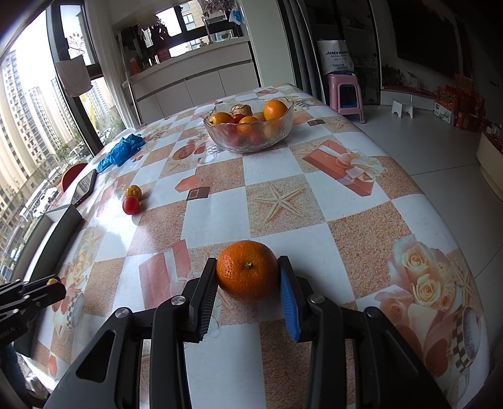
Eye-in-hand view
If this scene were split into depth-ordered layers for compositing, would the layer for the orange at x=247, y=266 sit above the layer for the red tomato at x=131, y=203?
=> Yes
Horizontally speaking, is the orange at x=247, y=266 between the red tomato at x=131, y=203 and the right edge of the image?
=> Yes
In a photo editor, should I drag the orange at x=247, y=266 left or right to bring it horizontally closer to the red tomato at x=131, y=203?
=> Left
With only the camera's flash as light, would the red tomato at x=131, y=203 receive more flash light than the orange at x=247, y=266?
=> No
